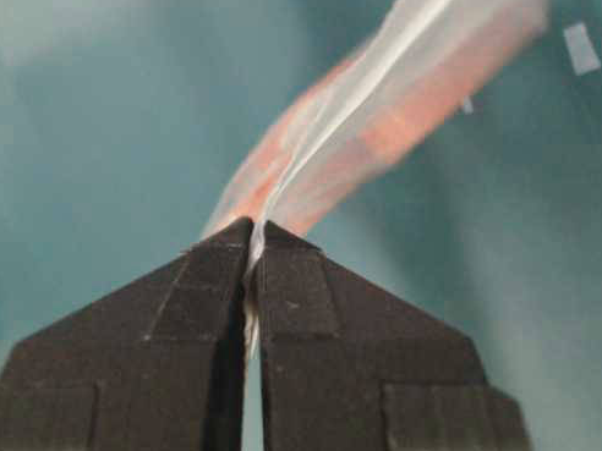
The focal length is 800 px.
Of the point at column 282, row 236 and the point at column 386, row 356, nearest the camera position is the point at column 386, row 356.
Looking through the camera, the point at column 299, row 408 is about 8.1 cm away.
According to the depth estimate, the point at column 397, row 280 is 35.1 cm from the camera.
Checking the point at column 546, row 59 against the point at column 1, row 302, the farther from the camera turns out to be the point at column 1, row 302.
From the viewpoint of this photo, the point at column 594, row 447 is 34.3 cm away.
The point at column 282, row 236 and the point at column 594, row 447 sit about 25.9 cm from each other.
